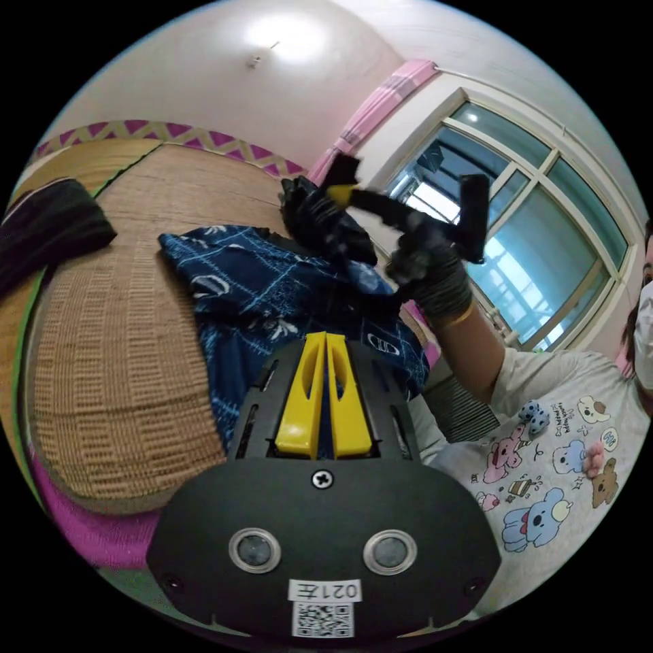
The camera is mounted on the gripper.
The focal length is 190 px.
Input: Estimate the camera's range to point (x=309, y=309).
Output: 36.0 cm.
Input: Estimate the camera's range to point (x=441, y=439).
Output: 53.5 cm.
Input: Estimate the camera's range to point (x=356, y=323).
Output: 43.9 cm.
Input: Estimate the camera's range to point (x=285, y=280).
Output: 37.0 cm.
Input: Estimate the camera's range to point (x=267, y=224).
Output: 52.4 cm.
Input: Estimate the camera's range to point (x=254, y=209).
Output: 56.2 cm.
Input: What's the z-distance of point (x=224, y=237) from the camera?
Output: 34.2 cm.
